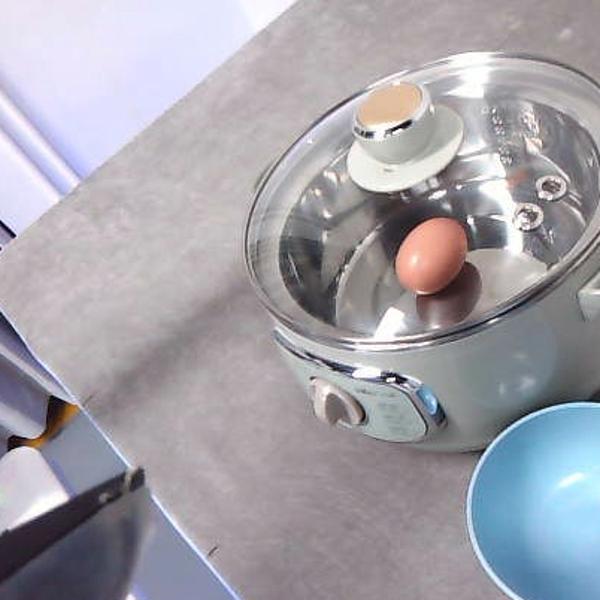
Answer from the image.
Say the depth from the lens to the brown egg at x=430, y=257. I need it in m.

The brown egg at x=430, y=257 sits about 0.444 metres away.

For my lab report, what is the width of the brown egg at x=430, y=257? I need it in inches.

1.8 inches or so.

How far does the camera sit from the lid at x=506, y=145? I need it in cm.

It's about 45.1 centimetres away.

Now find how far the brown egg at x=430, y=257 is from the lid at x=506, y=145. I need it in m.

~0.092 metres

